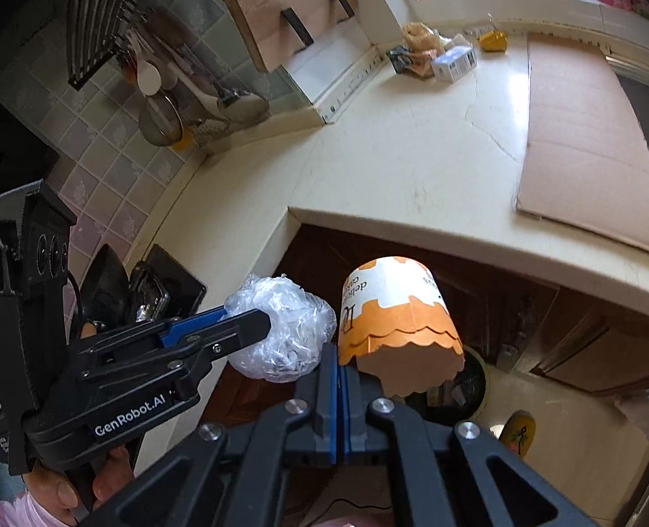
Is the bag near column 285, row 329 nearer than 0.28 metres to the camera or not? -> yes
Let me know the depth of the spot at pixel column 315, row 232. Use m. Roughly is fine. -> 0.43 metres
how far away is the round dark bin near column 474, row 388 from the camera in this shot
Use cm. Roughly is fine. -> 64 centimetres
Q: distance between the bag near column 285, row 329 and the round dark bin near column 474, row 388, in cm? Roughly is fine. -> 73 centimetres
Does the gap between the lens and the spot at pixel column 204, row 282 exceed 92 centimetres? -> no
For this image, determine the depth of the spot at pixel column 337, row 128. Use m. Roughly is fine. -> 0.42 metres
